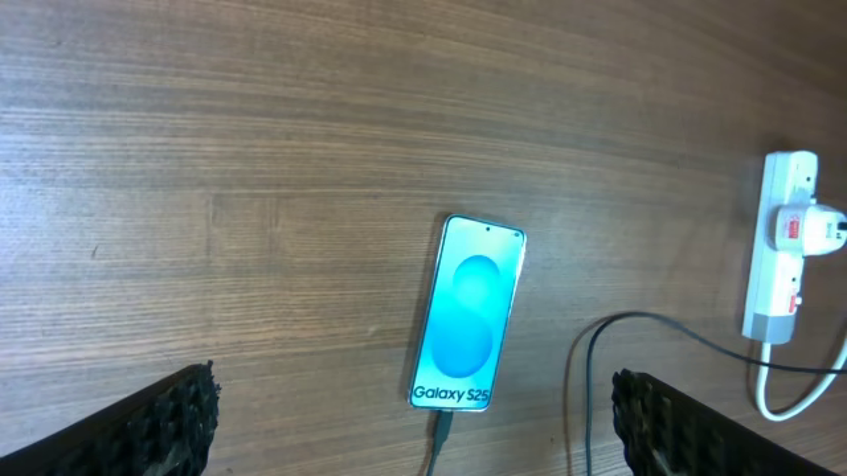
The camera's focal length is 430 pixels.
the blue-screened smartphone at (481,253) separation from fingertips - 0.23 m
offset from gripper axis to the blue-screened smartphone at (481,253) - right by 0.04 m, then down by 0.08 m
